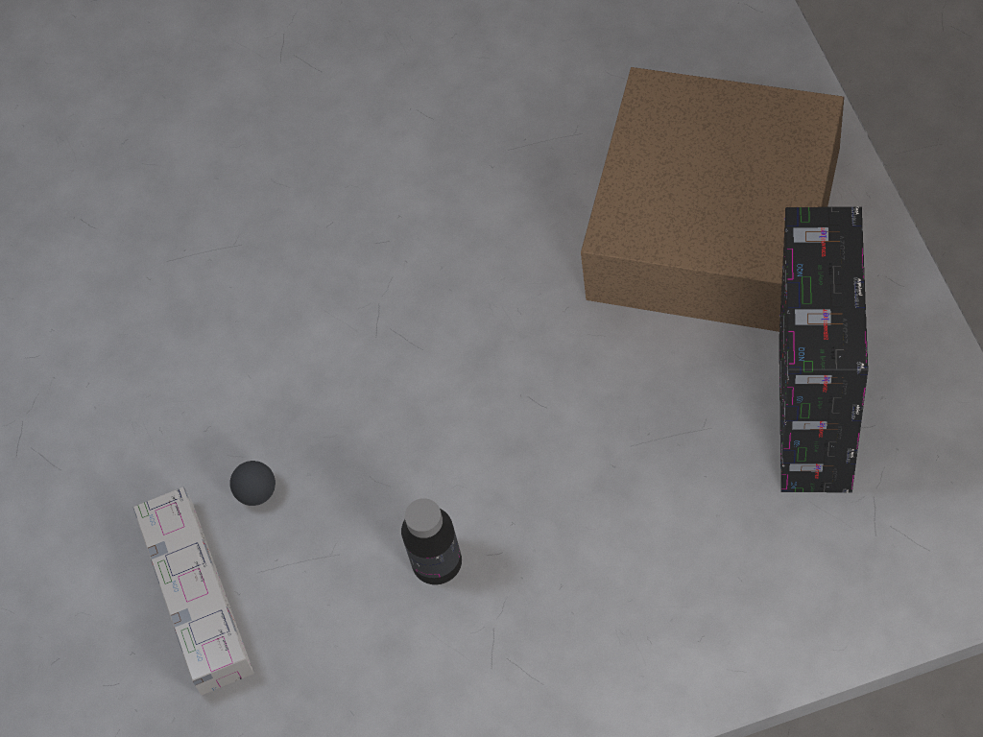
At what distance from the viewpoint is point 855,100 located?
299.6 cm

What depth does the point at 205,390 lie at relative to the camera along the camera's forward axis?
183.5cm

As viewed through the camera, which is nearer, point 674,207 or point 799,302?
point 799,302

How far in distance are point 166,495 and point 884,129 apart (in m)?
1.568

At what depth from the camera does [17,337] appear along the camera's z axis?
1885 mm

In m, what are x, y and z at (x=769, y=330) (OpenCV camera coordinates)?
(0.251, -0.034, 1.807)

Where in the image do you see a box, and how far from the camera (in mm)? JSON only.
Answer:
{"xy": [822, 348], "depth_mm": 1546}

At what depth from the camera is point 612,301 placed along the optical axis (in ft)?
6.009

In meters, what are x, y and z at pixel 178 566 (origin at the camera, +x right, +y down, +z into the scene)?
(-0.268, 0.170, 1.710)

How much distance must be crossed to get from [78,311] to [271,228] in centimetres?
19.8

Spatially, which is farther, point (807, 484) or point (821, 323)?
point (807, 484)

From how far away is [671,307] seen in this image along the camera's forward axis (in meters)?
1.814

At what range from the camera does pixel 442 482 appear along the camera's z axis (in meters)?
1.765

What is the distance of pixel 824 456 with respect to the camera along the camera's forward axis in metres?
1.663

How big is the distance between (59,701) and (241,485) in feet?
0.785

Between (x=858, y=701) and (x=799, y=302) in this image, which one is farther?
(x=858, y=701)

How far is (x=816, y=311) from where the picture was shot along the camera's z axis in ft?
5.126

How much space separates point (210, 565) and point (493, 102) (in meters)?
0.557
